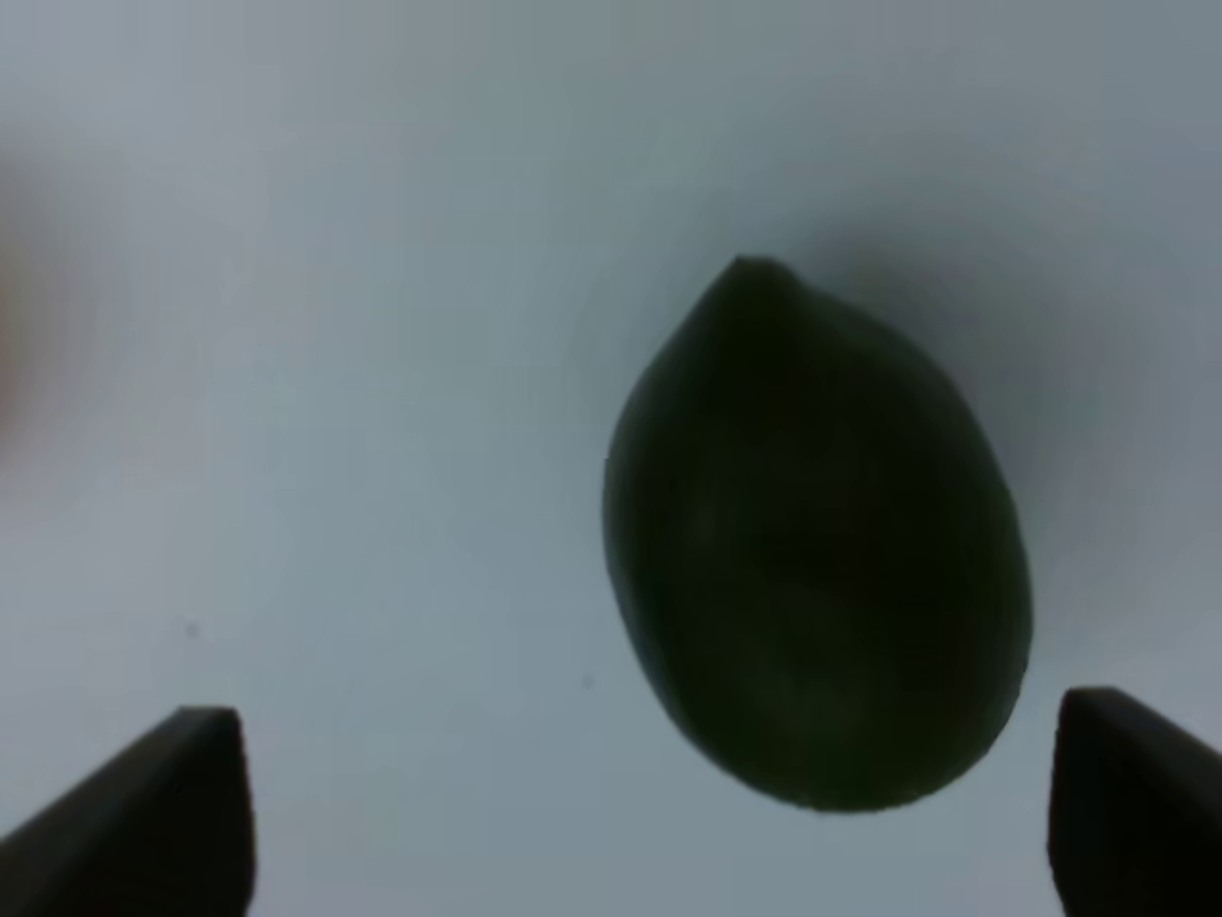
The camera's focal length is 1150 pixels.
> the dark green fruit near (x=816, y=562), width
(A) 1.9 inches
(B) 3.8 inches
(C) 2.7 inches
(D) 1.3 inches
C
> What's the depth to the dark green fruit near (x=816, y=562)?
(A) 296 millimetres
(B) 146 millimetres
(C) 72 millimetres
B
